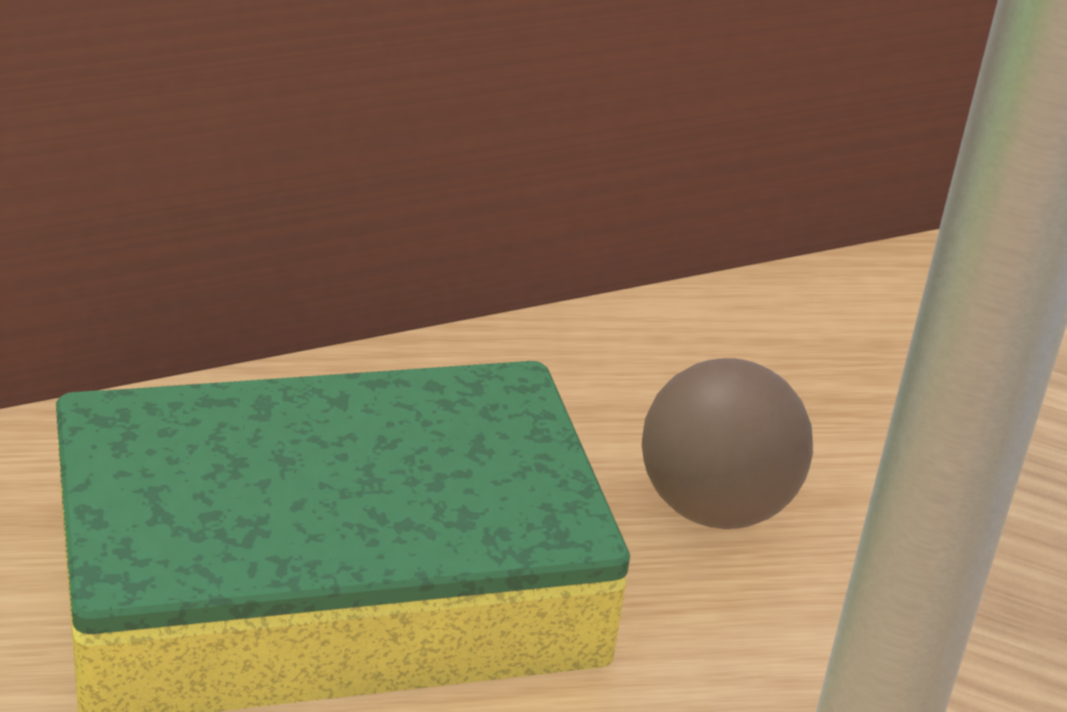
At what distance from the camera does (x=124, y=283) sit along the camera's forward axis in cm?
44.3

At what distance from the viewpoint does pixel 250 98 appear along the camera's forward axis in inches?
16.95

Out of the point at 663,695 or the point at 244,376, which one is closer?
the point at 663,695

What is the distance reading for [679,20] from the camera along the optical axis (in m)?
0.475

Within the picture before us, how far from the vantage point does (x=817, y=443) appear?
0.468 meters

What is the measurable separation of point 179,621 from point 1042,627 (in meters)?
0.189

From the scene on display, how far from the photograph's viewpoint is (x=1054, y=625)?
410mm

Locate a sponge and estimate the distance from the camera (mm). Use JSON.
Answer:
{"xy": [331, 538], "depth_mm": 372}

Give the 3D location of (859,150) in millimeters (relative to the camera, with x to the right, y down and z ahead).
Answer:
(93, -59, 530)

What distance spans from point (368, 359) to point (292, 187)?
5.4 centimetres

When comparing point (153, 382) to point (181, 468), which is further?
point (153, 382)

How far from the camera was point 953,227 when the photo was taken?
231mm

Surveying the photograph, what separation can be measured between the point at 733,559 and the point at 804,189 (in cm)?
14.3

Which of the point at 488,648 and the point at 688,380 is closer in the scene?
the point at 488,648

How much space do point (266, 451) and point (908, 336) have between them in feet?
0.664

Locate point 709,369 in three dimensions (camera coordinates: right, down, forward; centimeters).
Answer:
(4.0, 0.3, 42.2)

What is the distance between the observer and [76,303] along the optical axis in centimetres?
44.0

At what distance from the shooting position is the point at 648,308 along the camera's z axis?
0.512 meters
